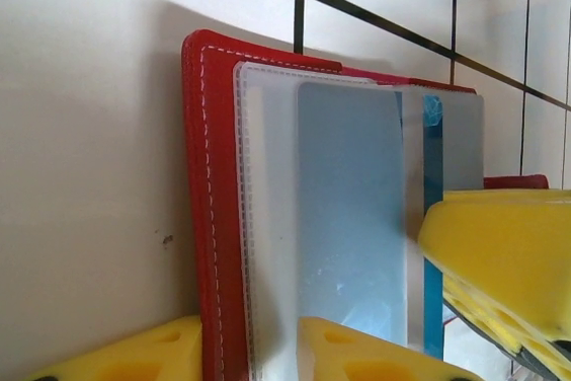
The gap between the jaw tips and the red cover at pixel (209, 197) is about 3.5 centimetres.
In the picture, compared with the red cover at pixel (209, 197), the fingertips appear lower.
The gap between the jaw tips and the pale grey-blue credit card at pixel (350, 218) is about 4.1 centimetres.
